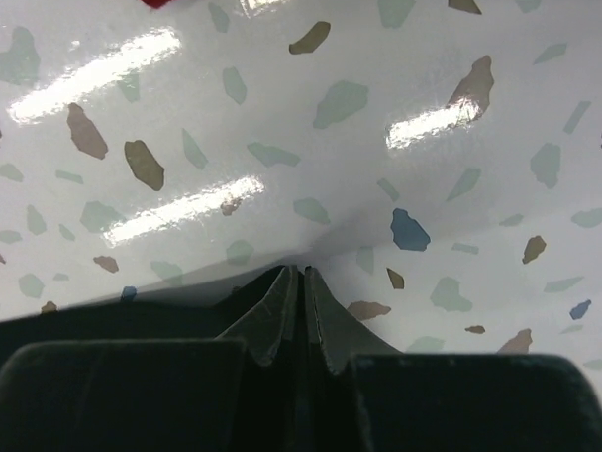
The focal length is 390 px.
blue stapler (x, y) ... Not in the image
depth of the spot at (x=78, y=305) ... 19 cm
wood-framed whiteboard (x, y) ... Not in the image
